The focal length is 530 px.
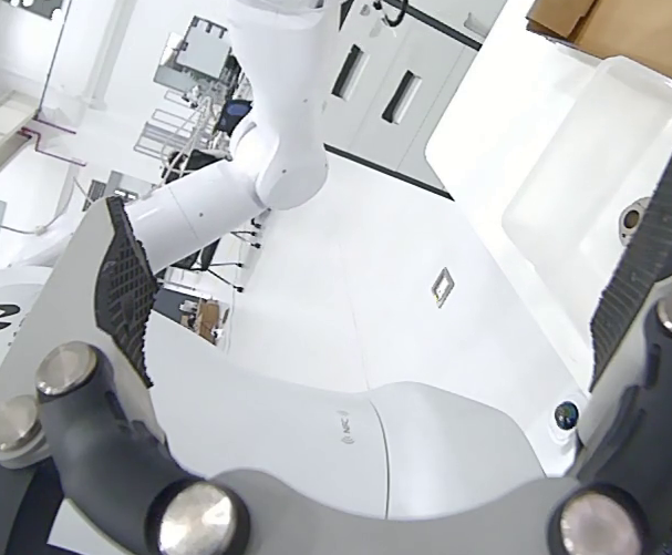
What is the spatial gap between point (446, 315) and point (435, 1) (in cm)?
140.5

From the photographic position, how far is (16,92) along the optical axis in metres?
5.953

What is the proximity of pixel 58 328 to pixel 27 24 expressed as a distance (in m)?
6.928

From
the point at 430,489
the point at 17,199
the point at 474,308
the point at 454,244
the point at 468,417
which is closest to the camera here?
the point at 430,489

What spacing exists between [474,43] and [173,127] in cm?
486.4

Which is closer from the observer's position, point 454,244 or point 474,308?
point 474,308

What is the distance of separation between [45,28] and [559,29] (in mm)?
6467

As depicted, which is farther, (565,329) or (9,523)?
(565,329)

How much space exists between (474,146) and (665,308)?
0.811m

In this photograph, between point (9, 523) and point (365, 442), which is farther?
point (365, 442)

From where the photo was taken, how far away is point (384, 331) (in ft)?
8.850

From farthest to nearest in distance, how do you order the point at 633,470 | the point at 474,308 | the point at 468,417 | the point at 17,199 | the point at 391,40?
the point at 17,199, the point at 474,308, the point at 391,40, the point at 468,417, the point at 633,470

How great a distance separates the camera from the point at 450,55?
104.8 cm

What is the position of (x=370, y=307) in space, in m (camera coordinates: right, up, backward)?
(0.149, -0.167, -2.946)

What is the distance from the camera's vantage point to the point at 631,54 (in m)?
0.527

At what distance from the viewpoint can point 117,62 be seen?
567.0 centimetres

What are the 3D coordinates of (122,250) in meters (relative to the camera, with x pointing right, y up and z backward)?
(-0.042, 0.005, -0.110)

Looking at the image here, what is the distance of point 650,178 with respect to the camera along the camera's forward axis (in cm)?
47.4

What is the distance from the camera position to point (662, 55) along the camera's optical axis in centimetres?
48.4

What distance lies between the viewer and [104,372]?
83 millimetres

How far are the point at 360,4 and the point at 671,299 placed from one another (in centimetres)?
100.3

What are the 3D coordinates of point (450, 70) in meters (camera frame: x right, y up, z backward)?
(0.226, 0.434, -1.069)

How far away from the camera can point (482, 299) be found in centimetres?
193.8
